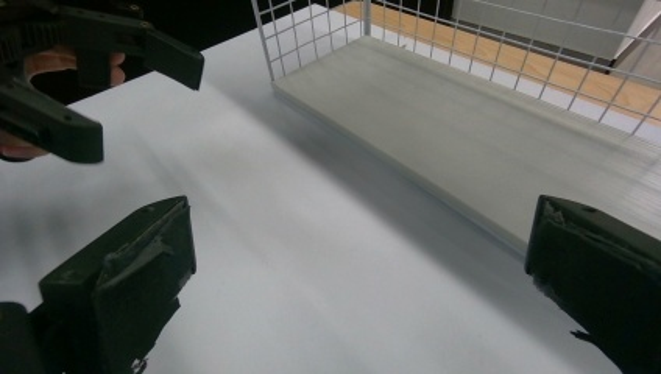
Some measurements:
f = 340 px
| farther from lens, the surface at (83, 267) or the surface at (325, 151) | The surface at (325, 151). |
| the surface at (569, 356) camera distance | 189 millimetres. |
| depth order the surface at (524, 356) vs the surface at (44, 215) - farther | The surface at (44, 215). |
